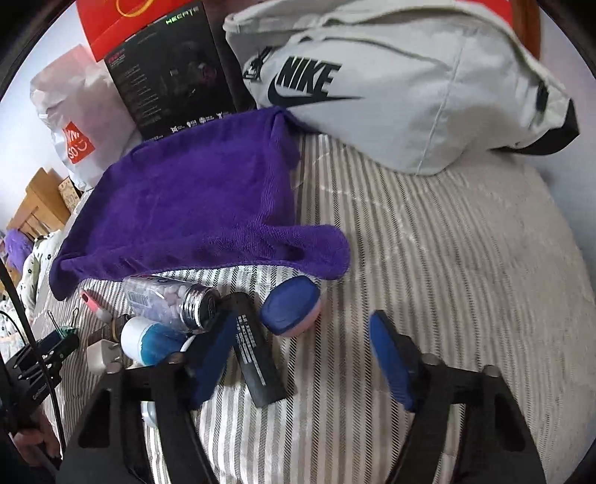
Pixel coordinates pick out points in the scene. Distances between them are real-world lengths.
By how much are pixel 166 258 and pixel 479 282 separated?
0.801 ft

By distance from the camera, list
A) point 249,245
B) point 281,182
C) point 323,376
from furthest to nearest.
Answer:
point 281,182
point 249,245
point 323,376

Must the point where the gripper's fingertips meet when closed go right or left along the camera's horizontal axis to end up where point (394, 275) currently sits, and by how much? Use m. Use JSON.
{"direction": "right", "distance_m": 0.063}

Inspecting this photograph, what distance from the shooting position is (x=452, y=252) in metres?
0.15

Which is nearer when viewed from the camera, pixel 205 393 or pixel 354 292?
pixel 205 393

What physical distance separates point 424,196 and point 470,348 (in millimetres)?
139

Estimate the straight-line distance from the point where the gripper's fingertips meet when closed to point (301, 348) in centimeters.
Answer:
2.5

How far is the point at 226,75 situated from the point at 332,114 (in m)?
0.21

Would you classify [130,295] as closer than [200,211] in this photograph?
Yes

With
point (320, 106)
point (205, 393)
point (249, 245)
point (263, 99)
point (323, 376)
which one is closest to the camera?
point (205, 393)

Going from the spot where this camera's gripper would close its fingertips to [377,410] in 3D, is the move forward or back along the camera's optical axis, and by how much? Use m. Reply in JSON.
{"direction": "back", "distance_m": 0.020}

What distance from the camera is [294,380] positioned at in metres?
0.13

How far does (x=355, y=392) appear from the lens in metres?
0.12

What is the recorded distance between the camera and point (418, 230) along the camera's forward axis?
0.557 feet

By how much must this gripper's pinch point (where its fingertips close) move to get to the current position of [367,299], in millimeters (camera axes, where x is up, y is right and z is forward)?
(6, 42, 18)

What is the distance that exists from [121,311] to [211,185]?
0.544 ft

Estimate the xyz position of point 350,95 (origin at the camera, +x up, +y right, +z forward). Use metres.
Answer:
(0.144, 0.043, 0.169)

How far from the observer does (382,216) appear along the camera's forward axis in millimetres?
182

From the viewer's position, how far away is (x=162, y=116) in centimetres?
29.9

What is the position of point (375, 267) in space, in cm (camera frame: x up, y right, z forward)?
(-1.0, 5.2, 16.0)

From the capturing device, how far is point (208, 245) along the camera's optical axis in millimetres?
147

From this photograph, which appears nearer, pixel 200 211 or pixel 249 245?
pixel 249 245

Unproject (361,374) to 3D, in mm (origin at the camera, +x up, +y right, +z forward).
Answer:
(-73, 36, 123)

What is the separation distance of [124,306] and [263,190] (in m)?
0.18

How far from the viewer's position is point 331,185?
0.21 meters

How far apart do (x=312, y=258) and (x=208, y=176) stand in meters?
0.17

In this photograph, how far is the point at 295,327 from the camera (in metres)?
0.12
